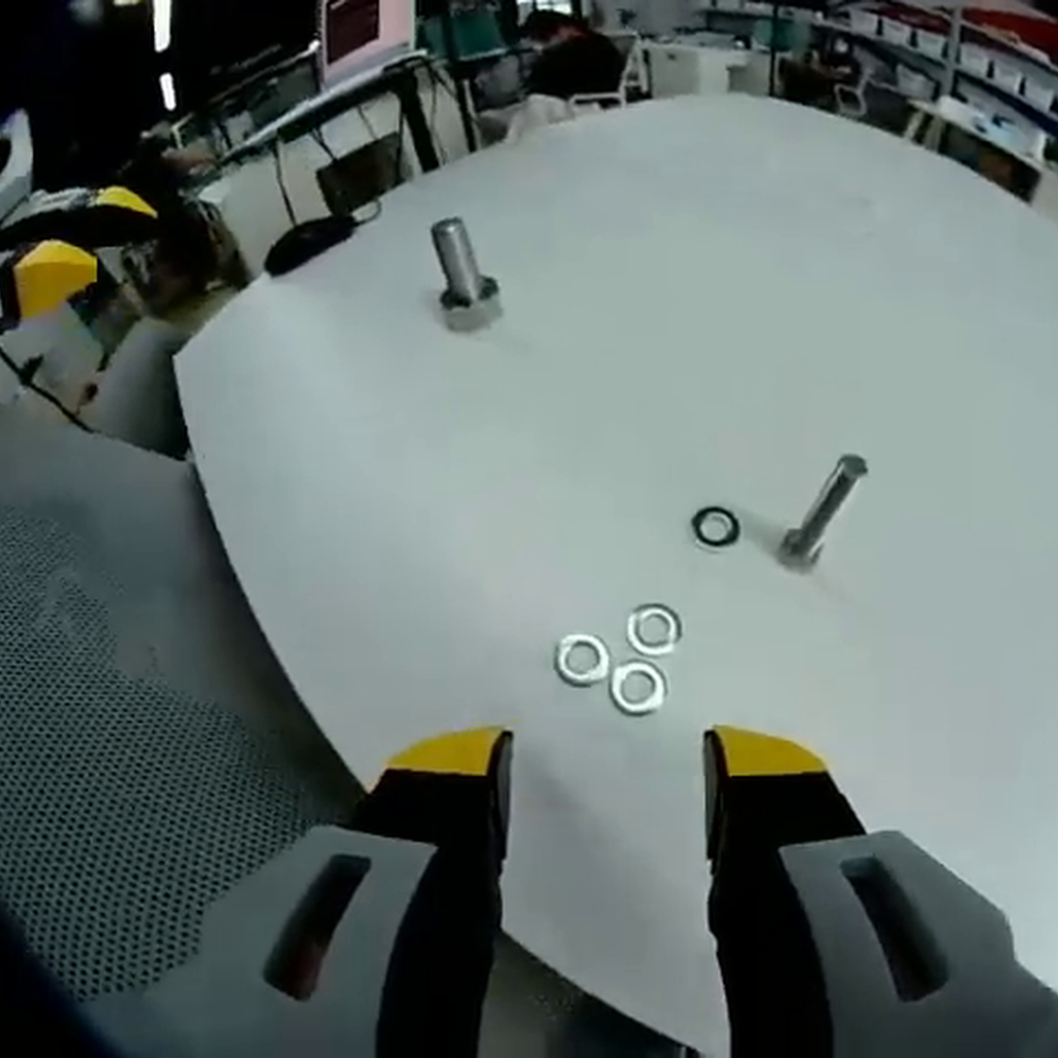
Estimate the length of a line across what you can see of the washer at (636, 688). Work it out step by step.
True span ≈ 1.9 cm
Edges: (611, 688), (666, 688)
Span in pixels = 666 − 611 = 55 px
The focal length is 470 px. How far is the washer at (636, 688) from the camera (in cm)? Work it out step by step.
Depth = focal length × true span ÷ span in pixels = 470 × 1.9 ÷ 55 = 16.2 cm
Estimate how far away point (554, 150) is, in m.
0.432
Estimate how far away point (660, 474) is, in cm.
19.1
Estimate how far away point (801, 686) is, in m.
0.144
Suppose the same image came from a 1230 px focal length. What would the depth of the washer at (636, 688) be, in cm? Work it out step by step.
Depth = focal length × true span ÷ span in pixels = 1230 × 1.9 ÷ 55 = 42.5 cm
